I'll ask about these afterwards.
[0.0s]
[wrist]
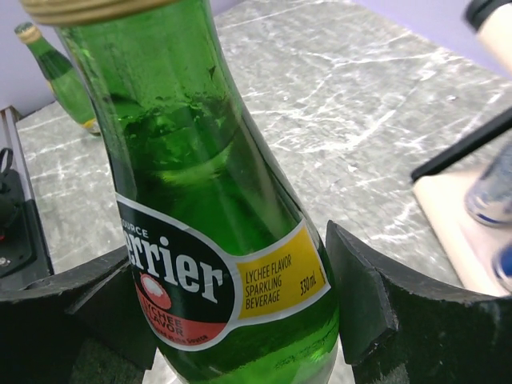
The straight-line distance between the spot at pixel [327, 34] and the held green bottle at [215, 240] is 637 mm.
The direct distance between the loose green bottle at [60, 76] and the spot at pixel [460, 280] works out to 592 mm.
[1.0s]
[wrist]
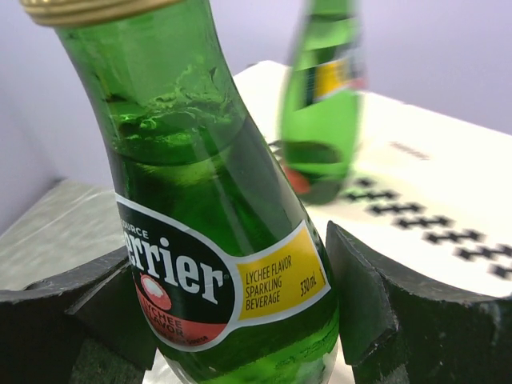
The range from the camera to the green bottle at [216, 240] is 67 mm.
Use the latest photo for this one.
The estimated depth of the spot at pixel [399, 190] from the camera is 294 mm.
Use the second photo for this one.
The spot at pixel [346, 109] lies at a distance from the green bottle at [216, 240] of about 182 mm.
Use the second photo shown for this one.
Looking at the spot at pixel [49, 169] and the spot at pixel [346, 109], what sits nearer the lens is the spot at pixel [346, 109].
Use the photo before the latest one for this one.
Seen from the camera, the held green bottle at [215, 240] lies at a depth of 67 mm.
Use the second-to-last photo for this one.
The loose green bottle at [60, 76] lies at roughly 463 mm from the camera.
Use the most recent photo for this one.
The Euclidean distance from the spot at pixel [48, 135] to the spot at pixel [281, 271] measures 1034 mm.
